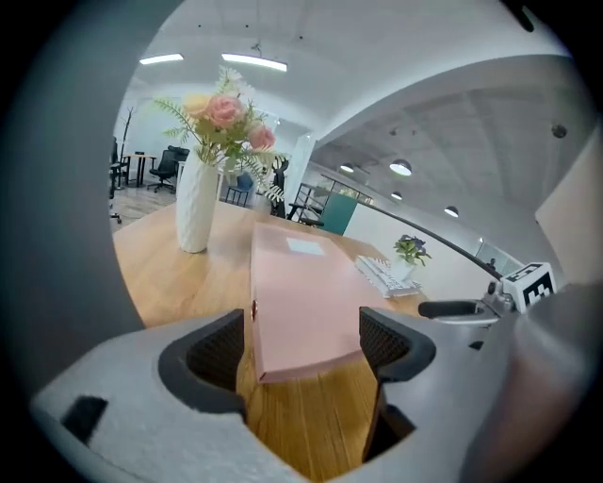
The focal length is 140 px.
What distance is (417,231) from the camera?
56.1 centimetres

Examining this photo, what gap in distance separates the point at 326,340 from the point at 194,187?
0.950ft

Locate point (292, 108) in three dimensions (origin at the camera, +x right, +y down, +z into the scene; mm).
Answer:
(-189, -3174, 2713)

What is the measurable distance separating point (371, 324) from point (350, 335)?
0.340ft

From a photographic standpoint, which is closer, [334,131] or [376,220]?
[376,220]

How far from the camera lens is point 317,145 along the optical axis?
356.0 cm

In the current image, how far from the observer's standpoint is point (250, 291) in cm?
23.1

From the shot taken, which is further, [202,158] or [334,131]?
[334,131]

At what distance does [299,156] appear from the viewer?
11.817ft

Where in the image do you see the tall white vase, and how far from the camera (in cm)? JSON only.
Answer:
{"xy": [196, 208], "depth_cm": 21.4}

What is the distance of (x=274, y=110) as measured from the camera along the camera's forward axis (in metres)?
2.684

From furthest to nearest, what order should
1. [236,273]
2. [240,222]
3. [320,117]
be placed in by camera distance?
1. [320,117]
2. [240,222]
3. [236,273]

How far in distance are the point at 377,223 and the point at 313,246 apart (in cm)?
69.1

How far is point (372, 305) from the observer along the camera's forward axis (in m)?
0.214

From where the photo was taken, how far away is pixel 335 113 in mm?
2412

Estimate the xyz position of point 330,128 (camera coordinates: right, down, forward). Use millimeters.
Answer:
(626, -2335, 2502)

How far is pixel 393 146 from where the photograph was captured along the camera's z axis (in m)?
3.420

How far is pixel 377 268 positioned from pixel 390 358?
44.1cm
